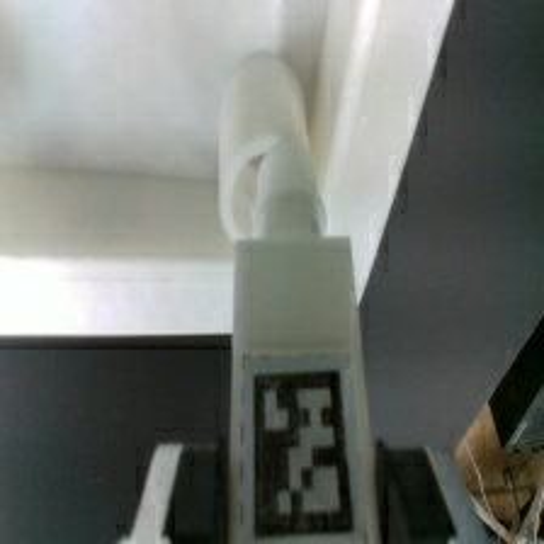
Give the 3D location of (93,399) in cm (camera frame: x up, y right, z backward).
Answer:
(-4.3, -10.6, -22.4)

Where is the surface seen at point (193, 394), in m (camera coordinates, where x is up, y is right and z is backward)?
(-0.044, -0.051, -0.235)

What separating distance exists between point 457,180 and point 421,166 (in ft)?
0.070

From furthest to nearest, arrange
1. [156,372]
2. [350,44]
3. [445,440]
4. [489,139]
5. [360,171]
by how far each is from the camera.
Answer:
[445,440] → [156,372] → [489,139] → [360,171] → [350,44]

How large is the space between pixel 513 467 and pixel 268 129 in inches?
98.98

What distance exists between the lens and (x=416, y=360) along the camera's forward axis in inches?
9.79

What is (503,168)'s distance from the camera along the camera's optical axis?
180 millimetres

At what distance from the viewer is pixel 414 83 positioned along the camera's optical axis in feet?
0.387

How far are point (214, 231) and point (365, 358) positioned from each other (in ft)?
0.413

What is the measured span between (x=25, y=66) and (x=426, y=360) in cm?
23.0

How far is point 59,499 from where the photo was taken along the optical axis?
0.275m

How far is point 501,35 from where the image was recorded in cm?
14.7

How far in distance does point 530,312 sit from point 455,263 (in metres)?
0.072

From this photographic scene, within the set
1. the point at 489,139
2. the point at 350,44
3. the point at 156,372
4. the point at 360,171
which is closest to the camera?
the point at 350,44

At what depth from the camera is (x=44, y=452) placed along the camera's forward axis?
0.803 feet

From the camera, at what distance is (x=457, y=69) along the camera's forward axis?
15.1 cm

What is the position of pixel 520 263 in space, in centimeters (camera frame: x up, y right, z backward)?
(0.1, 13.7, -21.5)

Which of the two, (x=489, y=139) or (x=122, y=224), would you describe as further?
(x=489, y=139)

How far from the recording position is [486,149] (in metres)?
0.173

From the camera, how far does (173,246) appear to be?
14.3 centimetres

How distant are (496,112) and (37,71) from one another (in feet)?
0.582

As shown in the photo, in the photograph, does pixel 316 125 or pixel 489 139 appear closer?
pixel 316 125

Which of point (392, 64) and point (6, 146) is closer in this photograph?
point (392, 64)
